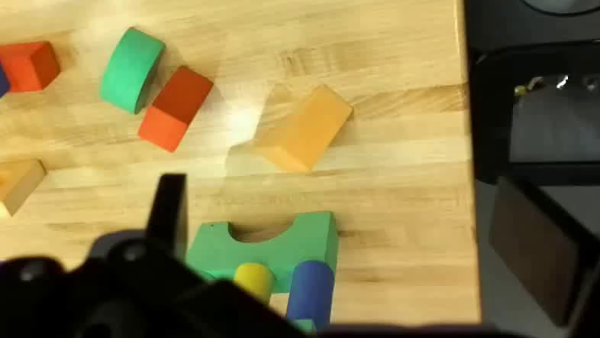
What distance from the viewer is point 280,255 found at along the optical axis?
552 mm

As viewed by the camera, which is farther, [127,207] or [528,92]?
[528,92]

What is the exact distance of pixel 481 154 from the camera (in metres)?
1.08

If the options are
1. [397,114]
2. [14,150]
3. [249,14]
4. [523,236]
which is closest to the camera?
[523,236]

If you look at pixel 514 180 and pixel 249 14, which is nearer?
pixel 514 180

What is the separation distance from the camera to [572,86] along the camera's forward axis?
3.393 ft

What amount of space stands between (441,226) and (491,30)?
490mm

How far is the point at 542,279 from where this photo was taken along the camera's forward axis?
0.14 meters

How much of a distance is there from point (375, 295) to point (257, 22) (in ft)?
1.12

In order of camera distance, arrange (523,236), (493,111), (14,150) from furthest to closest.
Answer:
1. (493,111)
2. (14,150)
3. (523,236)

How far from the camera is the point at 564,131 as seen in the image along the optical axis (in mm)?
1076

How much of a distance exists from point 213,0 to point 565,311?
0.40 meters

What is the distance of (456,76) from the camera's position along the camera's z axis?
18.91 inches

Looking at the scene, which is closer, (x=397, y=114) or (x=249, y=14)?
(x=249, y=14)

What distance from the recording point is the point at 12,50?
0.50 metres

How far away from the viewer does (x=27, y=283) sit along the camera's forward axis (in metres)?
0.10

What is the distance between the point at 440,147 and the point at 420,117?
37 mm

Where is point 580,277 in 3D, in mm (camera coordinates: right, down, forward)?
(60, 23, 131)

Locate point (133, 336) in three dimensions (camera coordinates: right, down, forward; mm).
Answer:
(-34, 34, 114)

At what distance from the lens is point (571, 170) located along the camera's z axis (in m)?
1.09

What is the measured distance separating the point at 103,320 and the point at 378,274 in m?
0.54

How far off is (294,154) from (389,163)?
0.351 ft

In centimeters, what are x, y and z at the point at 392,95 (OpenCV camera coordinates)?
(8.0, -6.5, 50.0)
